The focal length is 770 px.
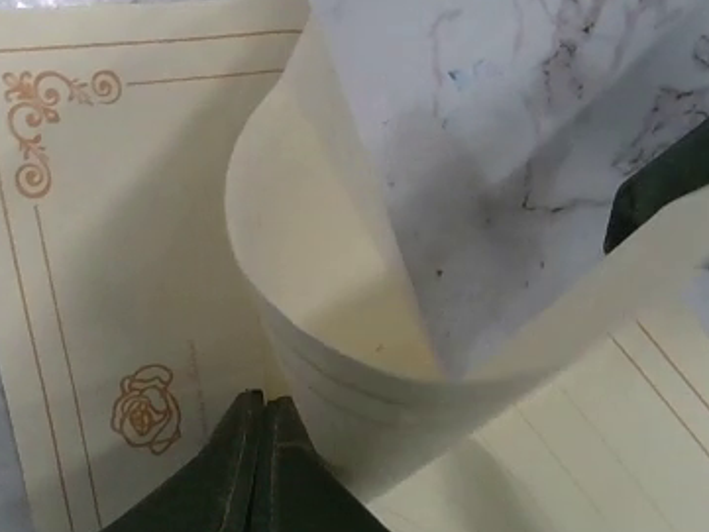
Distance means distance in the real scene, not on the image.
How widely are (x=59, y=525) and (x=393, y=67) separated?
111 millimetres

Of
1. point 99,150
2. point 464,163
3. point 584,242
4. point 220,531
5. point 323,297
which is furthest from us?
point 584,242

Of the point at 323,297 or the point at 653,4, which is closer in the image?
the point at 323,297

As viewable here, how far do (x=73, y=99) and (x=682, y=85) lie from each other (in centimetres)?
15.9

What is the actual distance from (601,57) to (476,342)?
0.077 meters

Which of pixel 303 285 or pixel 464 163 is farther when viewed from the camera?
pixel 464 163

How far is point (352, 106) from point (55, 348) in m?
0.075

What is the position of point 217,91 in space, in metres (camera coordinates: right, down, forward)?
(-0.026, -0.032, 0.143)

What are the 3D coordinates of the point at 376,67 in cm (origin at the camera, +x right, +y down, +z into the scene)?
(0.4, -4.0, 16.1)

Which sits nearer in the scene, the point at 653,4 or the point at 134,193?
the point at 134,193

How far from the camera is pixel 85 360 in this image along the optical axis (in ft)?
0.435

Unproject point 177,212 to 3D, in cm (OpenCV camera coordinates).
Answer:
(-3.3, -1.0, 14.0)

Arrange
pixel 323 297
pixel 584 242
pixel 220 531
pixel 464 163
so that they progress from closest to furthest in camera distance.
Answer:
1. pixel 220 531
2. pixel 323 297
3. pixel 464 163
4. pixel 584 242

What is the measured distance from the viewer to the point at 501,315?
0.604ft

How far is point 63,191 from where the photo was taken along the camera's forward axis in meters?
0.129

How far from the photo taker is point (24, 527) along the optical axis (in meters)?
0.128

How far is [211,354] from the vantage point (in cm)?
14.5

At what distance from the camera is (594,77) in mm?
195

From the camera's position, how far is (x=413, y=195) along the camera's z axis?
16.8cm

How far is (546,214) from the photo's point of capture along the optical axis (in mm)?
190

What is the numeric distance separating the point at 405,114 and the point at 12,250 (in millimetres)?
84

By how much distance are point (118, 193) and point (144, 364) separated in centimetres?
3.1

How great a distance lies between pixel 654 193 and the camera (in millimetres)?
131
